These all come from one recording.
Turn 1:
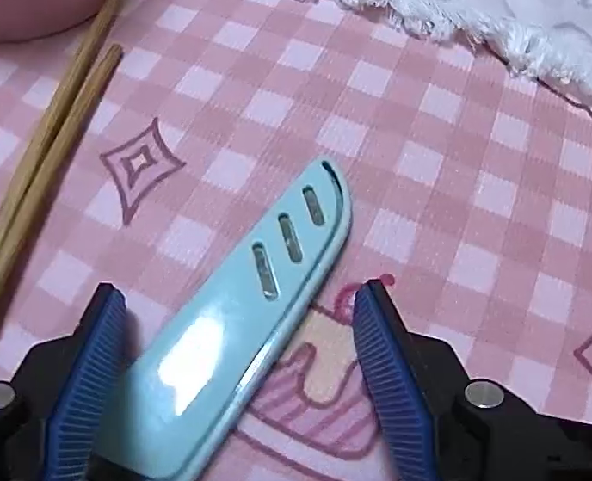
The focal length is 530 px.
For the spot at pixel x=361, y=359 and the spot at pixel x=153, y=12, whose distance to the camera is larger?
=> the spot at pixel x=153, y=12
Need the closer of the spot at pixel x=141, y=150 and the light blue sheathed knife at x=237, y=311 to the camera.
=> the light blue sheathed knife at x=237, y=311
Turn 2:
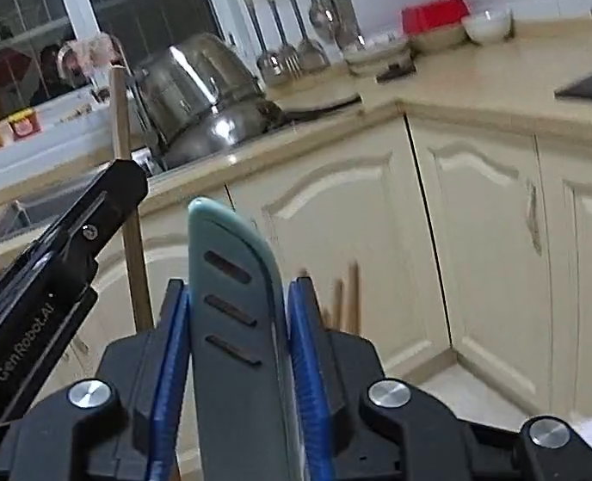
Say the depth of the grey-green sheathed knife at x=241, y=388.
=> around 112 mm
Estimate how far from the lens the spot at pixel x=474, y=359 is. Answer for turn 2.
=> around 1301 mm
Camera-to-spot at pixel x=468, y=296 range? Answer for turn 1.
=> around 132 mm
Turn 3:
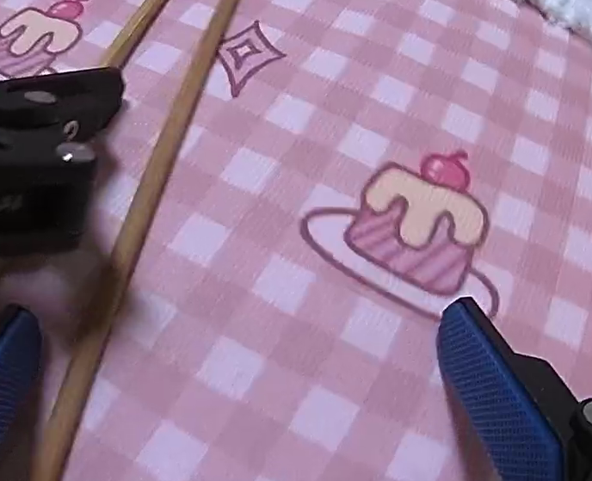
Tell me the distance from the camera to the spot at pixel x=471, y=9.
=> around 183 mm
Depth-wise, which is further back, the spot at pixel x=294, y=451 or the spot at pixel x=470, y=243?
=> the spot at pixel x=470, y=243
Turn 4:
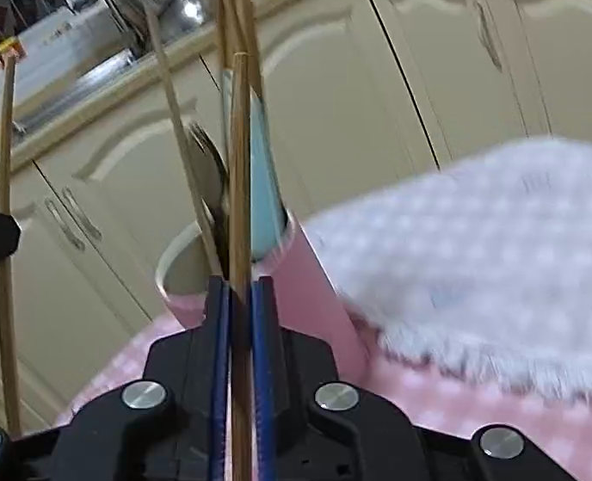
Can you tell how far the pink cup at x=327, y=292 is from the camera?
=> around 281 mm
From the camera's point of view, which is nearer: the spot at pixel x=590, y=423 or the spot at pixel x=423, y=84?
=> the spot at pixel x=590, y=423
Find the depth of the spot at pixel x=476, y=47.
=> around 948 mm
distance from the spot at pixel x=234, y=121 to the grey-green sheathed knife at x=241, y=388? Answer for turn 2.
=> around 1113 mm
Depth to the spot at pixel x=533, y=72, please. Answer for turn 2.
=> around 964 mm
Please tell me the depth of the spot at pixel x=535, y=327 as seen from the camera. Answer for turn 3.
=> around 127 mm
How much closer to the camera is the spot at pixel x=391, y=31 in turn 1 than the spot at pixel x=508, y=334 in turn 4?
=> 103 mm
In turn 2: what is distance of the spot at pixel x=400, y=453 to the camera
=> around 73 mm
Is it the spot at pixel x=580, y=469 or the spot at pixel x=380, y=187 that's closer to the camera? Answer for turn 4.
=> the spot at pixel x=580, y=469
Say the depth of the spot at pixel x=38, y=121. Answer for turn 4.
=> around 1349 mm
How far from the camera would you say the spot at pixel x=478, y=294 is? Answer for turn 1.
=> around 132 mm
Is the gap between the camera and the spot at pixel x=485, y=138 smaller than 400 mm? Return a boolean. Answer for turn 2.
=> false
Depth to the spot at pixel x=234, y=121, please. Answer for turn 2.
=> around 1177 mm
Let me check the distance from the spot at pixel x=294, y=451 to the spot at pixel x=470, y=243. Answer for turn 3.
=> around 70 mm
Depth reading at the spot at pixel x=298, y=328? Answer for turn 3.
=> around 124 mm
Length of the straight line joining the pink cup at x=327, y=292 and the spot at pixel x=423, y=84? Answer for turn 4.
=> around 1054 mm
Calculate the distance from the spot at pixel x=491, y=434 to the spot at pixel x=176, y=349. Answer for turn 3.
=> around 71 mm
